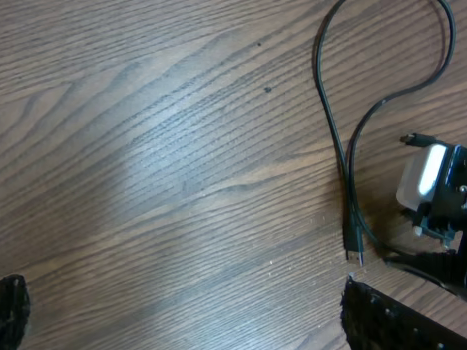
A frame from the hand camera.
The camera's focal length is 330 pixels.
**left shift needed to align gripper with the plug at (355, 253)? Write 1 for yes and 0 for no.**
0

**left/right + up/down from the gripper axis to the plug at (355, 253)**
It's 0.157 m to the right and 0.125 m down.

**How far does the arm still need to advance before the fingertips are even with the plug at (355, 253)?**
0.176 m from the fingertips.

